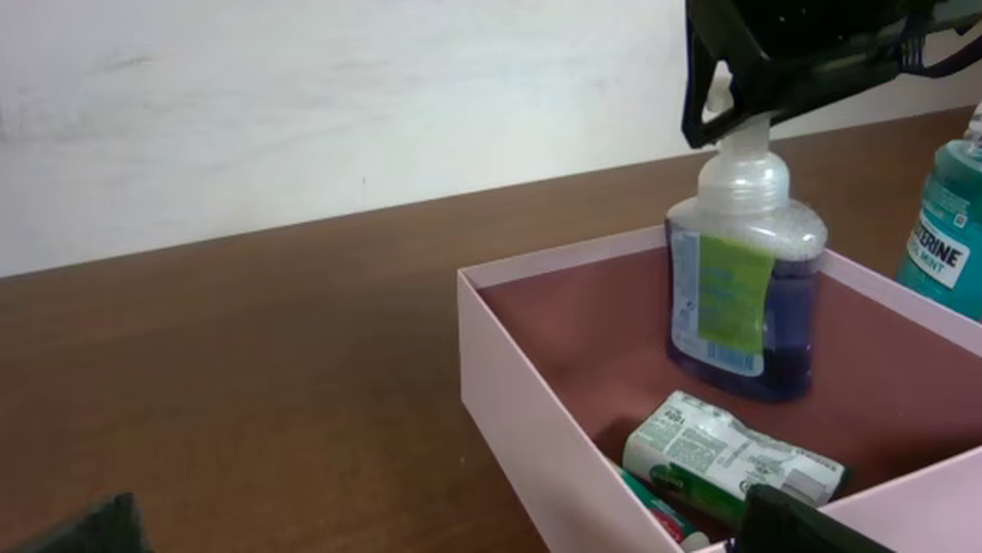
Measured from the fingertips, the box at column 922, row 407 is 29.7 cm away.
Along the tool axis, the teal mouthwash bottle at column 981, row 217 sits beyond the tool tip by 24.1 cm.
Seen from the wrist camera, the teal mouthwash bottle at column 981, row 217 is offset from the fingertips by 28.6 cm to the right.
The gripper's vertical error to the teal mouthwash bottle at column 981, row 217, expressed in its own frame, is 2.7 cm down.
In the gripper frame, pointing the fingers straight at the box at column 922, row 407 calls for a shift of 22.7 cm to the right and 9.7 cm down.
